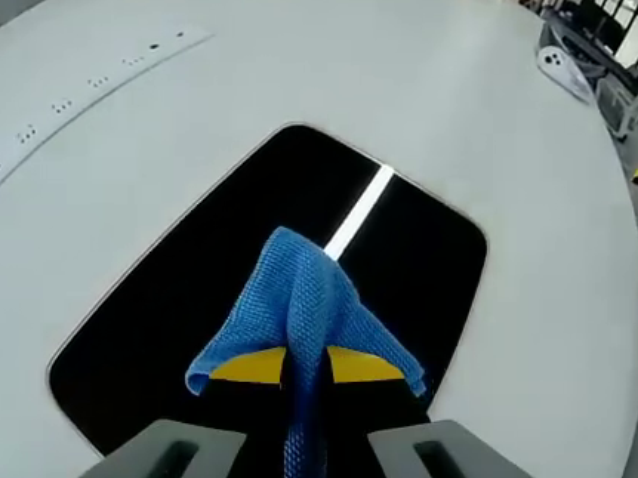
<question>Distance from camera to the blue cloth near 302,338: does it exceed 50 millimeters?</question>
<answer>Yes.</answer>
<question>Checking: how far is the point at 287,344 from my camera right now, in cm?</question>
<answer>11.3 centimeters.</answer>
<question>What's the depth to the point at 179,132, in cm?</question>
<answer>19.4 centimeters.</answer>
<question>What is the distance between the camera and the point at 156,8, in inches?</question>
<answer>11.9 inches.</answer>
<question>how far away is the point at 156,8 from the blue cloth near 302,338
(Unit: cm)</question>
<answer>45.6 centimeters.</answer>
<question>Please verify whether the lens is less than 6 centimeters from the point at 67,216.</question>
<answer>No.</answer>
